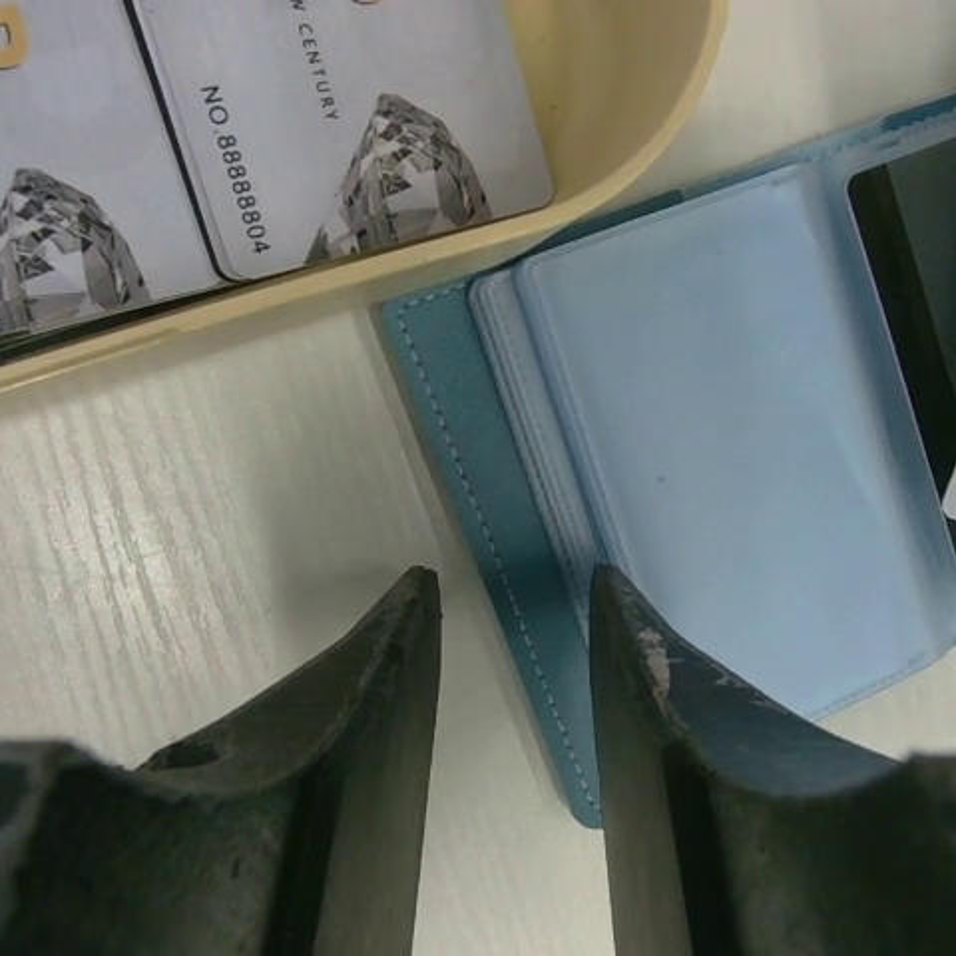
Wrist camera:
how far ahead of the gripper tips is the blue card holder near 676,403 along its axis
I need it in cm. Answer in JSON.
=> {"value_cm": 2.3}
To grab the blue card holder near 676,403, do I steer left or right? Answer in JSON.
=> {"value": "right"}
